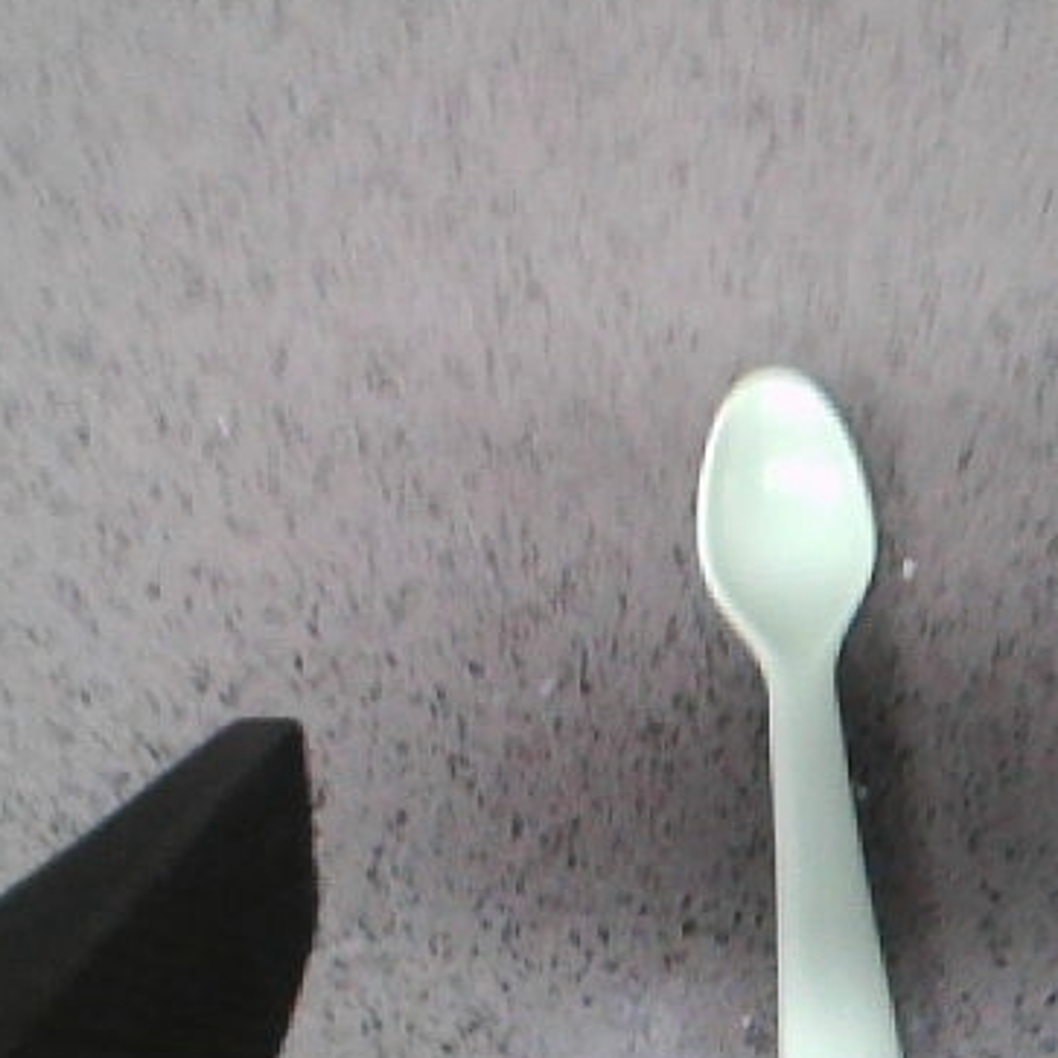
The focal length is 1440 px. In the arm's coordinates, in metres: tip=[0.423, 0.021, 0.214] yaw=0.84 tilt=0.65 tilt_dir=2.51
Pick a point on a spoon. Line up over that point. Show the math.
Spoon: pixel (782, 508)
Going straight down, the gripper lands at: (782, 809)
Offset right in the picture ~ 0.000 m
Offset up in the picture ~ 0.055 m
Picture right, in the arm's axes = (cos(yaw), sin(yaw)) = (cos(0.84), sin(0.84)) = (0.667, 0.745)
Picture up, in the arm's axes = (-sin(yaw), cos(yaw)) = (-0.745, 0.667)
Move = offset right * picture right + offset up * picture up = 0.000 * (0.667, 0.745) + 0.055 * (-0.745, 0.667) = (-0.041, 0.037) m
New position = tip + move = (0.423, 0.021) + (-0.041, 0.037) = (0.382, 0.058) m
Length of the move = sqrt((-0.041)**2 + 0.037**2) = 0.055 m
Lined up already (within 0.02 m)? 0.055 >= 0.02, so no
